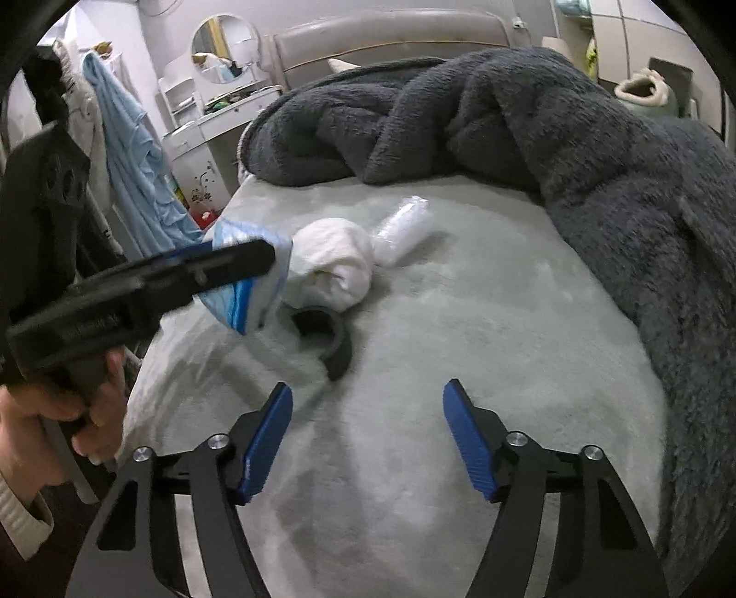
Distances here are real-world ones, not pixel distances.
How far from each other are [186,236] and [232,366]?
129.8cm

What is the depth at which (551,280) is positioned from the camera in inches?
6.44

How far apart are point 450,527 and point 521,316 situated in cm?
12.2

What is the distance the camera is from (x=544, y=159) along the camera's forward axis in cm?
17.6

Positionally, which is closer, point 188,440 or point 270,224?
point 188,440

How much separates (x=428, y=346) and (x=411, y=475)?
0.231ft

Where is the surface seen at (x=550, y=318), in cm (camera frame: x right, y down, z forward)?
(11.0, 0.5, 14.4)

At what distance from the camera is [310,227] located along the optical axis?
0.604 ft

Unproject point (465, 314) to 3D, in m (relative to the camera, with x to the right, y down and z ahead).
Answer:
(0.058, 0.003, 0.160)

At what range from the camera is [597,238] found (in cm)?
14.3

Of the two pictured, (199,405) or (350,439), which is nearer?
(350,439)

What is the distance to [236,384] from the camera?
158mm

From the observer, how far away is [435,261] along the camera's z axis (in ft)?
0.65

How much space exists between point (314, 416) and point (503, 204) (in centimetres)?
25.0

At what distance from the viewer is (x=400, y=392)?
0.14 meters

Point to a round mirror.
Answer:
(224, 48)

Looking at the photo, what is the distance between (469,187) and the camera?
0.28 m

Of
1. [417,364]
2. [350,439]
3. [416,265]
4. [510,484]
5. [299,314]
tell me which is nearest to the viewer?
[510,484]
